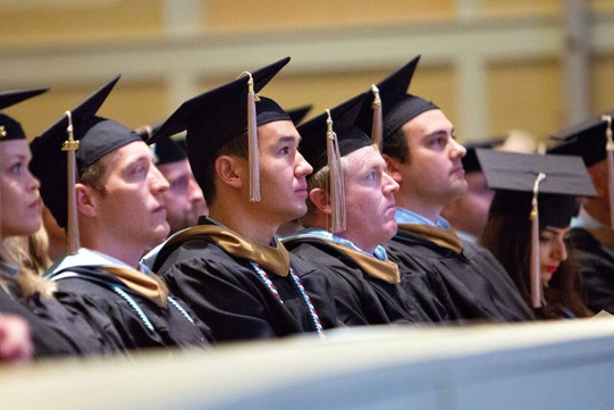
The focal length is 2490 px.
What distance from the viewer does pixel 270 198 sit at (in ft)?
24.7

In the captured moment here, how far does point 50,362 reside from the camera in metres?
5.30

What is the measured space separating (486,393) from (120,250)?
335 cm

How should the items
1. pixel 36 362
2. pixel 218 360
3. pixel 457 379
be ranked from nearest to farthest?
pixel 218 360 < pixel 457 379 < pixel 36 362

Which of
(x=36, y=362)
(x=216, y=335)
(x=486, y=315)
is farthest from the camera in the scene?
(x=486, y=315)

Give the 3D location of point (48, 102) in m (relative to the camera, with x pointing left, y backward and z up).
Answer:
(1.84, -17.68, 0.73)

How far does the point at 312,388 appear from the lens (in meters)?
3.22

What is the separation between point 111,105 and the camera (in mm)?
17829

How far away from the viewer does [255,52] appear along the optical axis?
17.6 metres

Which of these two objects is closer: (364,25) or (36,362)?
(36,362)

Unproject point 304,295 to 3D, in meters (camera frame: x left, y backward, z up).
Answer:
(0.01, -7.51, -0.27)

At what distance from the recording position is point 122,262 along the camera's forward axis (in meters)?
7.23

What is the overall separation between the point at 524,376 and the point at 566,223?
5344mm

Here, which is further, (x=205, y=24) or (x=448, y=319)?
(x=205, y=24)

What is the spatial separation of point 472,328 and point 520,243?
5.52m

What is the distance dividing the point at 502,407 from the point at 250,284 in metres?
3.15

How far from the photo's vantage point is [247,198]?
761 centimetres

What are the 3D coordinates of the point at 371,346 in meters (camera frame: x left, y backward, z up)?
(-0.09, -3.61, -0.21)

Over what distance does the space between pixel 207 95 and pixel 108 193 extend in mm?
522

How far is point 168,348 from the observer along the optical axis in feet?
22.3

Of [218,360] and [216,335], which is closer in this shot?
[218,360]

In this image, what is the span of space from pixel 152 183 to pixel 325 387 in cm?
416

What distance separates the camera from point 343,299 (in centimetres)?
792
